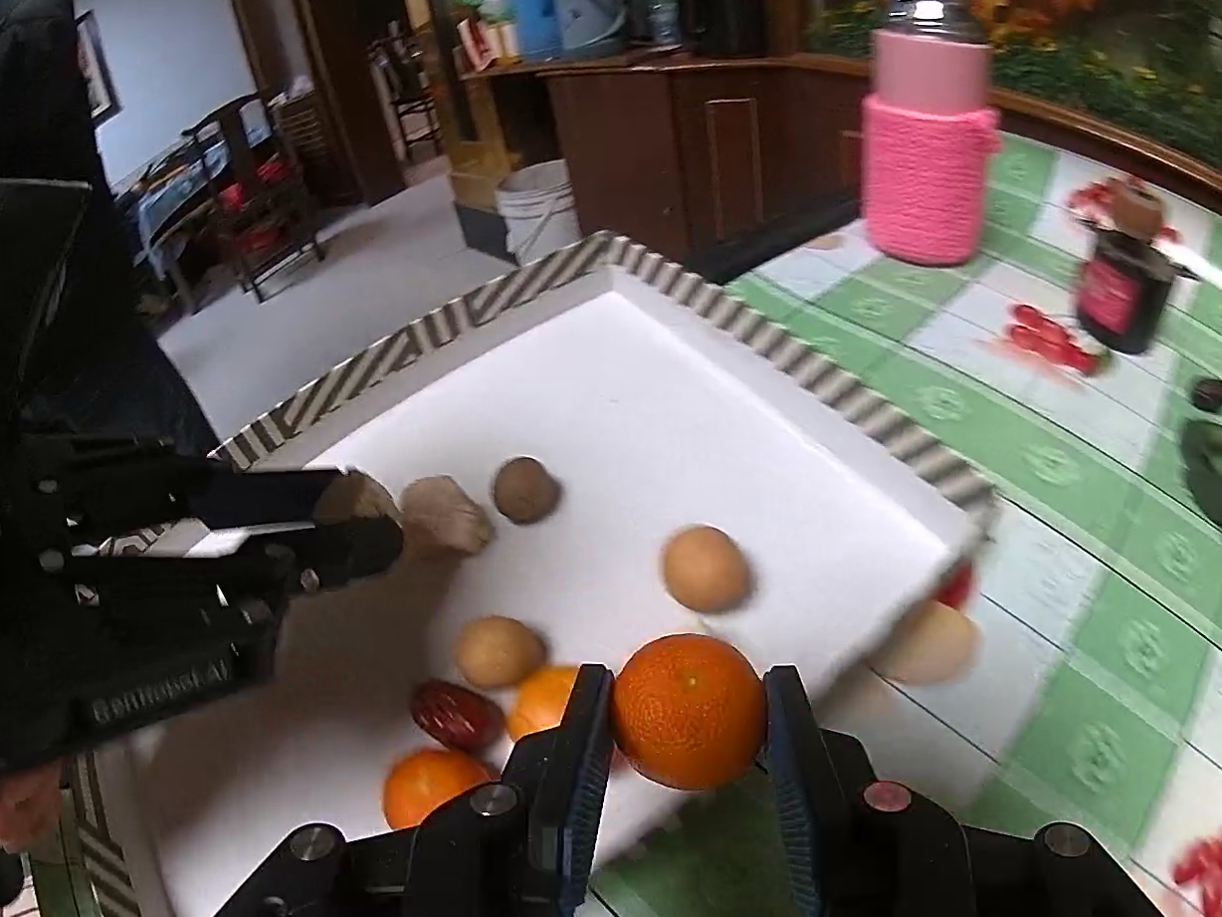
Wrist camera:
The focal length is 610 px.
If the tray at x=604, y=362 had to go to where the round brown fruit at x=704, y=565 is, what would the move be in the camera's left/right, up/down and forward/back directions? 4.2 cm to the right; 8.6 cm down; 8.9 cm back
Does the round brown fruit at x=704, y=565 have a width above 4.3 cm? no
